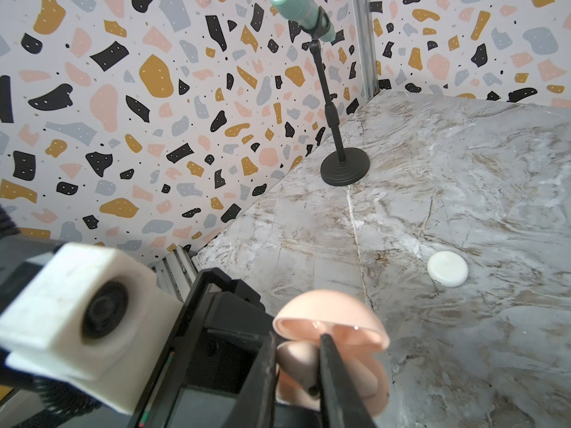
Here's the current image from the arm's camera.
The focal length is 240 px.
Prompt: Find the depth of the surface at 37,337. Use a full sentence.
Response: The surface at 37,337 appears at a camera distance of 0.068 m.

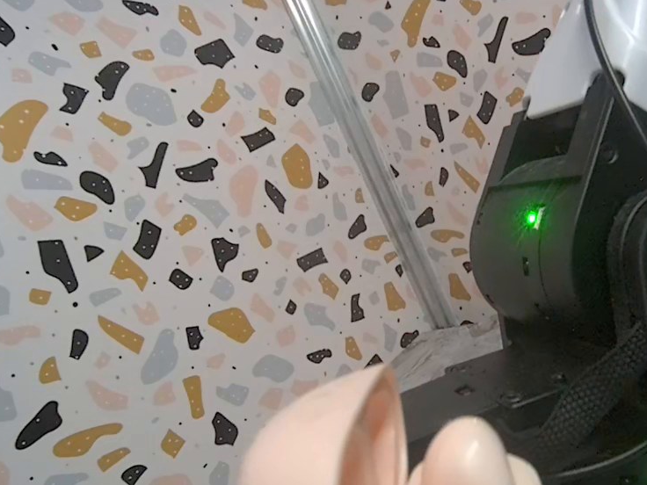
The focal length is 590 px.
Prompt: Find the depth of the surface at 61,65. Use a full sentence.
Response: The surface at 61,65 appears at a camera distance of 0.788 m.

